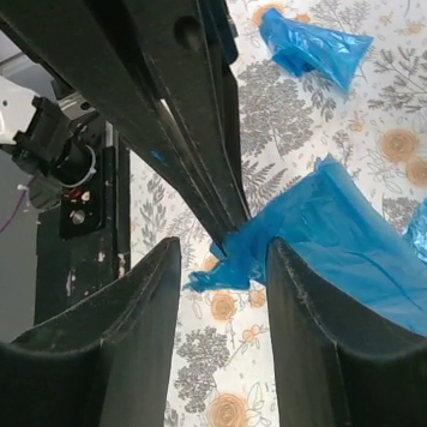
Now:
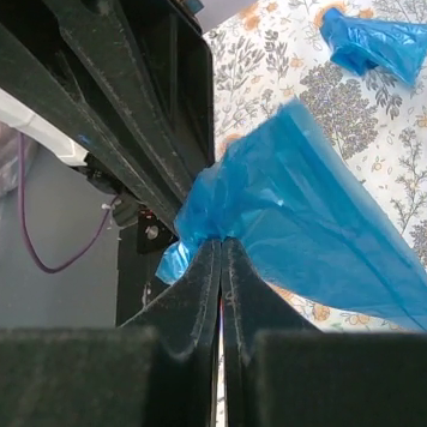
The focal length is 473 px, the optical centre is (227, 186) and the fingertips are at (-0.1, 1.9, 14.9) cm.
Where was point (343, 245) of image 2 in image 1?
[364, 261]
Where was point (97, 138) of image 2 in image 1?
[170, 157]
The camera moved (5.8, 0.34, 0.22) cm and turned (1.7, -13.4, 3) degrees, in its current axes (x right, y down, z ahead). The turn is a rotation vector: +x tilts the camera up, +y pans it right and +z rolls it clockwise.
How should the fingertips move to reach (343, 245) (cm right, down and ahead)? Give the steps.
Same point in image 1: (364, 261)
Lens distortion: small
With the camera's turn undone = (364, 261) rotated by (-1.7, 13.4, -3) degrees = (501, 273)
Disparity in x = 501 - 343 = 158 px
Pixels from centre = 501 - 227 = 274 px
Depth = (focal length * move right - pixels from centre * move ahead) / disparity = (473 * 5.8 - 274 * 0.22) / 158 = (2743.4 - 60.28) / 158 = 2683.12 / 158 = 17.0 cm
Right of the camera = (x - centre x) * depth / focal length = (343 - 227) * 17.0 / 473 = 4.2 cm
Down from the camera = (y - centre y) * depth / focal length = (245 - 186) * 17.0 / 473 = 2.1 cm
From the fingertips = (right, down, depth) - fingertips = (4.2, 2.1, 17.0) - (-0.1, 1.9, 14.9) = (4.3, 0.2, 2.1) cm
Between the fingers? maybe
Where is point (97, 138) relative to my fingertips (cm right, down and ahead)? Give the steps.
Same point in image 1: (170, 157)
Lens distortion: small
With the camera's turn undone = (170, 157) rotated by (-1.7, 13.4, -3) degrees = (280, 171)
Disparity in x = 280 - 97 = 183 px
Pixels from centre = 280 - 227 = 53 px
Depth = (focal length * move right - pixels from centre * move ahead) / disparity = (473 * 5.8 - 53 * 0.22) / 183 = (2743.4 - 11.66) / 183 = 2731.74 / 183 = 14.9 cm
Right of the camera = (x - centre x) * depth / focal length = (97 - 227) * 14.9 / 473 = -4.1 cm
Down from the camera = (y - centre y) * depth / focal length = (138 - 186) * 14.9 / 473 = -1.5 cm
From the fingertips = (right, down, depth) - fingertips = (-4.1, -1.5, 14.9) - (-0.1, 1.9, 14.9) = (-4.0, -3.4, 0.0) cm
Between the fingers? no
